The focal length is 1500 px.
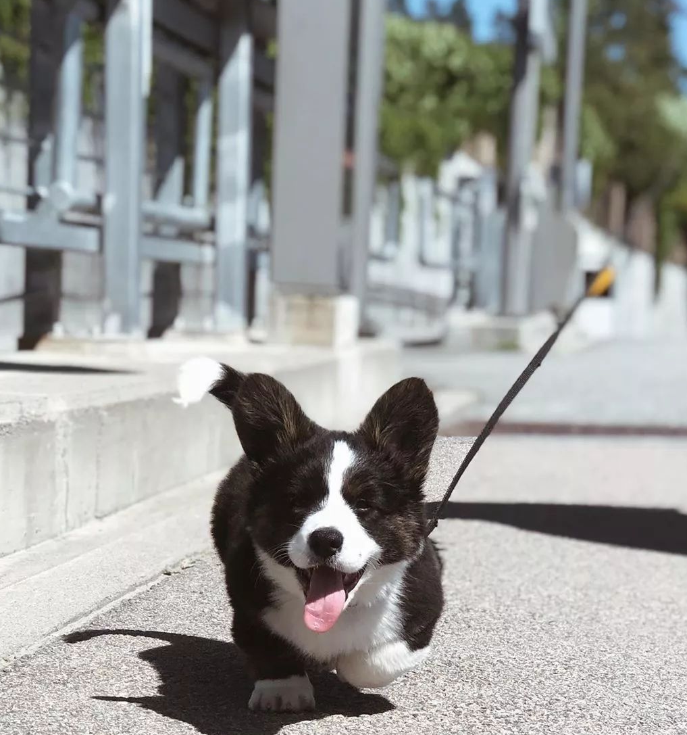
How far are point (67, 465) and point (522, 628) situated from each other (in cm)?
176

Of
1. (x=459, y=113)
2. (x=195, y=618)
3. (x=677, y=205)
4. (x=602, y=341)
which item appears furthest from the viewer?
(x=677, y=205)

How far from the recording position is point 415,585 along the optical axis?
3.61 metres

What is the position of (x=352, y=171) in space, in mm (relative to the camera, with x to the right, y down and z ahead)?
(70, -1453, 11147)

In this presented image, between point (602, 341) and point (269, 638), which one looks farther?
point (602, 341)

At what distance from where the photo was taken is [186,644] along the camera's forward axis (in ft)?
14.2

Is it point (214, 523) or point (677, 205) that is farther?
point (677, 205)

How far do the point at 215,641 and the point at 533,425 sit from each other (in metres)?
7.28

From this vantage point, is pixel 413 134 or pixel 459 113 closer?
pixel 413 134

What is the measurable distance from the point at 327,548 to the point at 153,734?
0.67 meters

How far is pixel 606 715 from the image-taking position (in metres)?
3.82

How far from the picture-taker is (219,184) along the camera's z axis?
1138 cm

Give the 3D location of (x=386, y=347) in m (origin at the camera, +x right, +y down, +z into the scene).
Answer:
(0.33, -0.16, 11.65)

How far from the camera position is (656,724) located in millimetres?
3752

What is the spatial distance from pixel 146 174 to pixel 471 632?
8084mm

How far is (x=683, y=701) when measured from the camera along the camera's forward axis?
3981mm

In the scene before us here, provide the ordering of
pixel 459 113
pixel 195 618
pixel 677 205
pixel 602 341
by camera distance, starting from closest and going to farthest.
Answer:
pixel 195 618 → pixel 602 341 → pixel 459 113 → pixel 677 205

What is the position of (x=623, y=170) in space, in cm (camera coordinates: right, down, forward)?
(1109, -781, 5950)

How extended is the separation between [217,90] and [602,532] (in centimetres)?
594

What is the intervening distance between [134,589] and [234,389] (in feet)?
4.74

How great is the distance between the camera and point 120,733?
3492mm

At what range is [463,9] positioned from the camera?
59.9 meters

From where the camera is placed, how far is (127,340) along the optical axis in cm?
892
